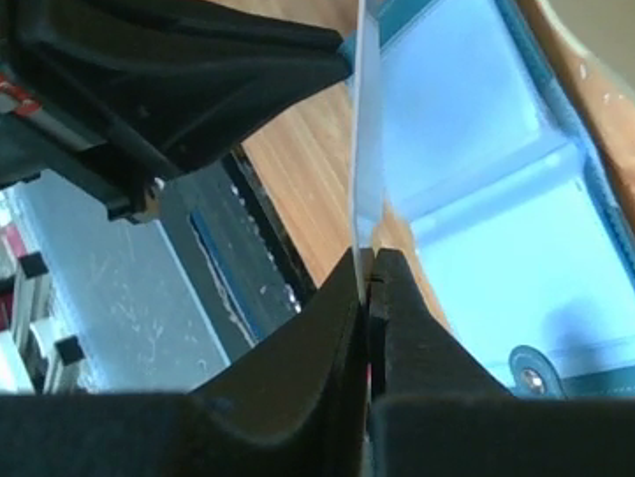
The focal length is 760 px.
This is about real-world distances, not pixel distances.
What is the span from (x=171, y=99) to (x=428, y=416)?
0.865 feet

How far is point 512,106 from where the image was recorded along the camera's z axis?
0.229 m

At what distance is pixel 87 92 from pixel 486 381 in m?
0.208

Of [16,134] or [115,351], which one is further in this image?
[115,351]

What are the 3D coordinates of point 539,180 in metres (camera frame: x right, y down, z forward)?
(0.070, -0.018, 0.232)

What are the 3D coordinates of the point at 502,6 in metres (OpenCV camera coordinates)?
(0.056, -0.071, 0.220)

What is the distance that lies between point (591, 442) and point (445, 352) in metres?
0.059

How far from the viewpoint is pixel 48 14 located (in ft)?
0.758

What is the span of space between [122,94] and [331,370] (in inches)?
8.11

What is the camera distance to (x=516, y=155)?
0.235 meters

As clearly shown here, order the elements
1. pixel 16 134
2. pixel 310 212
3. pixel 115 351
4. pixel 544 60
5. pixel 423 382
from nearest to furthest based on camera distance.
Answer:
pixel 423 382 → pixel 544 60 → pixel 16 134 → pixel 310 212 → pixel 115 351

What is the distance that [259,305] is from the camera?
460mm

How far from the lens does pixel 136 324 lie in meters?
0.682

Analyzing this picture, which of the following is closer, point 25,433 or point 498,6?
point 25,433

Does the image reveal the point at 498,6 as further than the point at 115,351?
No

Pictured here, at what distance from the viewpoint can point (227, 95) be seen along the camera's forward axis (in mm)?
292

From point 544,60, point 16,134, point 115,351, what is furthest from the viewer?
point 115,351

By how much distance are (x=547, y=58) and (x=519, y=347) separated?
9.7 cm

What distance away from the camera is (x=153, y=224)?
0.568m

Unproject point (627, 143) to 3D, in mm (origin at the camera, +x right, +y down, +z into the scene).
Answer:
(91, -28, 211)

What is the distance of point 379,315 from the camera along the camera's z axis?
105mm

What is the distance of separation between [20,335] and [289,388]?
1044mm

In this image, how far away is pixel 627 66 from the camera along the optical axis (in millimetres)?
161
